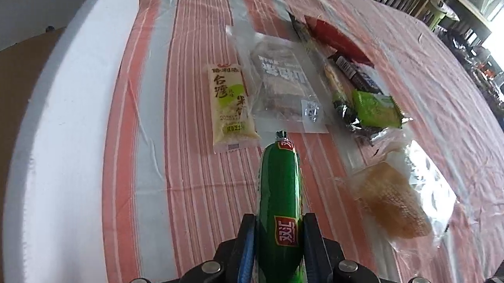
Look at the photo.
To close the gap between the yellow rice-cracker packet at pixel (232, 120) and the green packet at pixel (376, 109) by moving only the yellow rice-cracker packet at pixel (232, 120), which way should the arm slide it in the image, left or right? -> right
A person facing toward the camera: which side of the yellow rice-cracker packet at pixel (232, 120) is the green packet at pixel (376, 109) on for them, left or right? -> left
